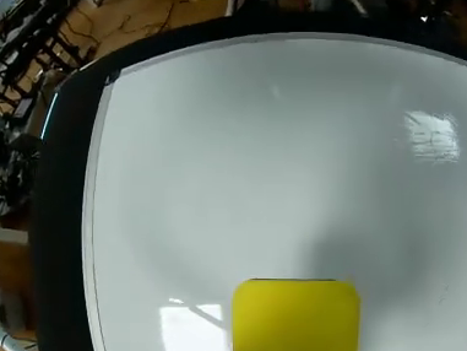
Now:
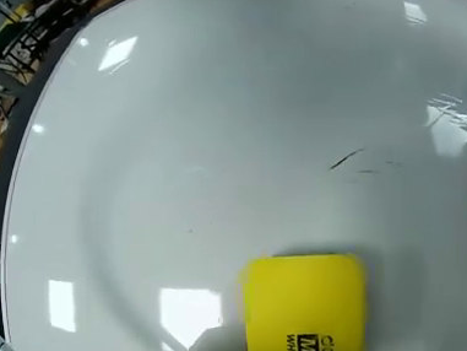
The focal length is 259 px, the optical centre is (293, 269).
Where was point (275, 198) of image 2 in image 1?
[407, 332]
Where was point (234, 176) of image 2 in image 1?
[385, 321]
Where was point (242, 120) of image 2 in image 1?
[384, 280]
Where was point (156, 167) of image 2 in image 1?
hidden
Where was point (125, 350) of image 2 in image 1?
out of view
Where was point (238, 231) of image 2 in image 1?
out of view
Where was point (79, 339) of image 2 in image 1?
out of view
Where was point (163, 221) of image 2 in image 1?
out of view
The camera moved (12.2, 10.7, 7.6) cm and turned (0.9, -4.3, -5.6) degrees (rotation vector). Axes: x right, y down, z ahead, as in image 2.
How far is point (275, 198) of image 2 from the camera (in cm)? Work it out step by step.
In image 1: (407, 332)
Lens distortion: too large to triangulate
Estimated depth ≈ 12.9 cm
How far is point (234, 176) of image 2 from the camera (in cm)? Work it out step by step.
In image 1: (385, 321)
Lens distortion: too large to triangulate
Estimated depth ≈ 13.0 cm
